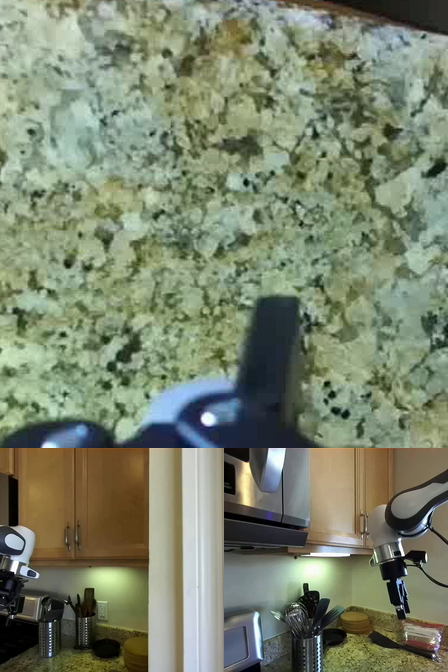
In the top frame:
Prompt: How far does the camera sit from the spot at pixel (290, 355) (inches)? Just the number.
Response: 5.3

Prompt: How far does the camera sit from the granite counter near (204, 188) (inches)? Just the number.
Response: 17.3

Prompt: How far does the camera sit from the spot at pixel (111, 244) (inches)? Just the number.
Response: 17.5

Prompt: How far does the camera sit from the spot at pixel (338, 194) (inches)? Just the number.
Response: 17.1

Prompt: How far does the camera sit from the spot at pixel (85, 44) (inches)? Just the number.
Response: 17.1

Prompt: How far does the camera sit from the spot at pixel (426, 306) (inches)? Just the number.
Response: 17.2

